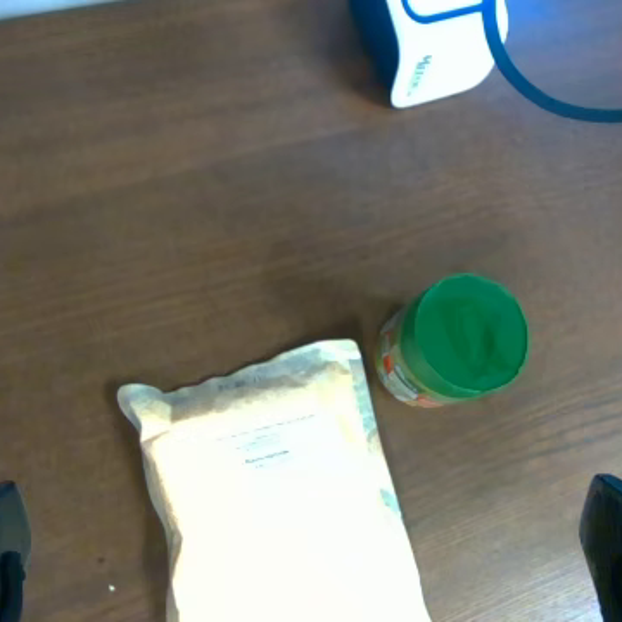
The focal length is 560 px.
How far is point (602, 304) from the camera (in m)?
0.413
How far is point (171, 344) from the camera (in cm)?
35.7
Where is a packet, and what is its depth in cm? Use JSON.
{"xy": [266, 467], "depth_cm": 32.5}
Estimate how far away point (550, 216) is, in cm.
42.7
